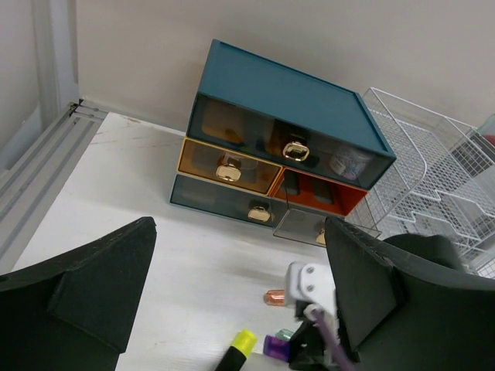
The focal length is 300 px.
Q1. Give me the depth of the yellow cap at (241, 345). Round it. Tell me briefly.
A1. Approximately 41 cm.

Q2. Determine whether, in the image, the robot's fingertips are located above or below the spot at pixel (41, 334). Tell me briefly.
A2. In the image, the robot's fingertips are above the spot at pixel (41, 334).

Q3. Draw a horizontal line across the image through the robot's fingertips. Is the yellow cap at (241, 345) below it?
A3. Yes.

